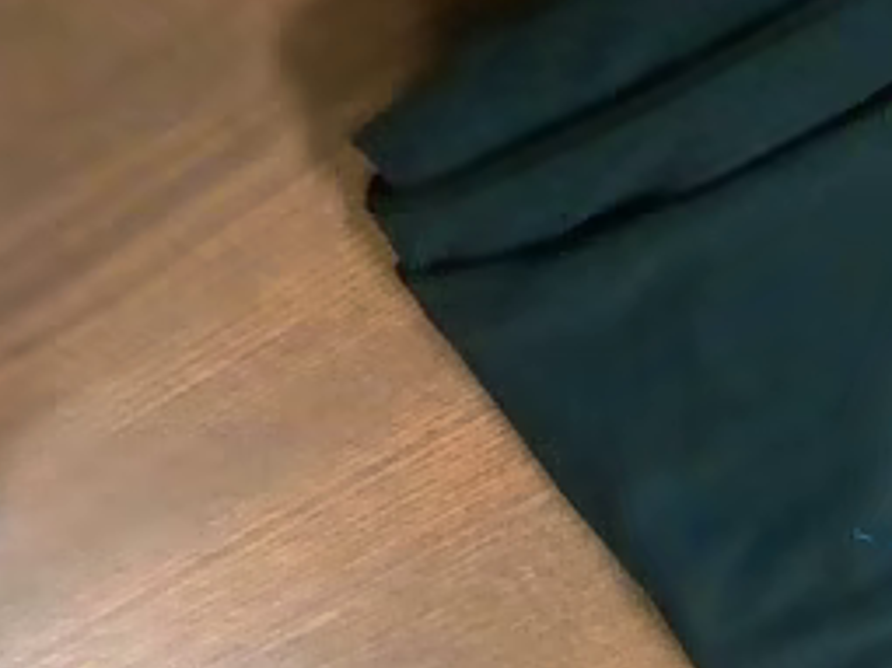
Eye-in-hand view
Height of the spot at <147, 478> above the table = 0.000 m
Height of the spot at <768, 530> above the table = 0.017 m
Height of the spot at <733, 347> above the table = 0.021 m
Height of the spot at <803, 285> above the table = 0.022 m
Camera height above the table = 0.279 m
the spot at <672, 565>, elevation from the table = 0.016 m
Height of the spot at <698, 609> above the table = 0.016 m
